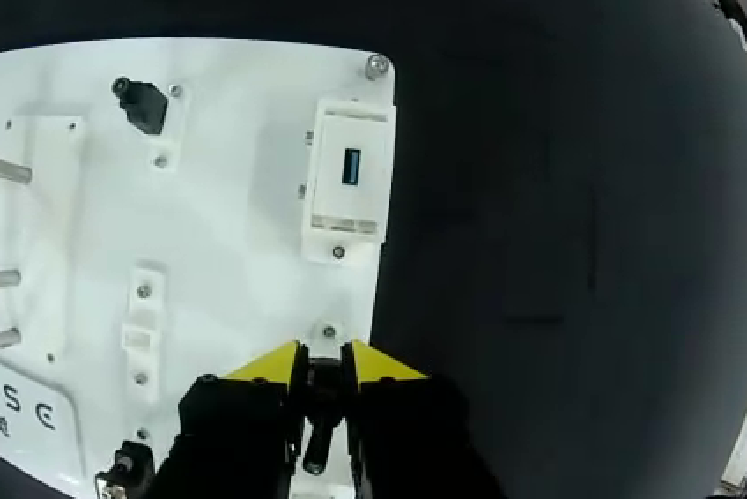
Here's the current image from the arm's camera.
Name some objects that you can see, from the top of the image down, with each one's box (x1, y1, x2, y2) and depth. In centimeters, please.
- metal peg: [365, 53, 391, 79]; 14.6 cm
- black plastic connector: [111, 78, 167, 136]; 11.3 cm
- white plastic bracket: [148, 83, 192, 175]; 14.2 cm
- white rectangular socket: [301, 99, 395, 264]; 12.6 cm
- white plastic bracket: [122, 266, 166, 406]; 13.5 cm

